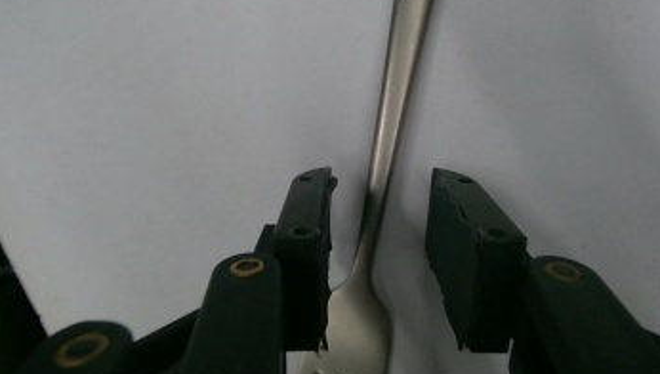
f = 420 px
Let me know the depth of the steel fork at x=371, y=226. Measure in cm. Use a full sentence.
In camera coordinates, the steel fork at x=371, y=226 has a depth of 11.3 centimeters.
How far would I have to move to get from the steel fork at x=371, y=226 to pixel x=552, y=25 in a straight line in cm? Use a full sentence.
The distance separating the steel fork at x=371, y=226 and pixel x=552, y=25 is roughly 7.0 centimeters.
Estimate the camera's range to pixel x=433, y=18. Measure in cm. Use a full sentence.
The distance between the camera and pixel x=433, y=18 comes out to 10.9 centimeters.
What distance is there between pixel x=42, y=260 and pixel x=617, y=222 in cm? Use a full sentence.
A string stretched from pixel x=42, y=260 to pixel x=617, y=222 would measure 16.5 centimeters.
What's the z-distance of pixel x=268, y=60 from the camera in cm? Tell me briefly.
The distance between the lens and pixel x=268, y=60 is 11.7 centimeters.
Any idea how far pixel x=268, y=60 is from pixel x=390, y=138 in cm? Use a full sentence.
Measured point to point, pixel x=268, y=60 and pixel x=390, y=138 are 4.1 centimeters apart.
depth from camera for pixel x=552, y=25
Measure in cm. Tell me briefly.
Pixel x=552, y=25 has a depth from the camera of 10.4 centimeters.
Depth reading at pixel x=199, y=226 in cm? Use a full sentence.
From the viewpoint of this photo, pixel x=199, y=226 is 12.2 centimeters away.
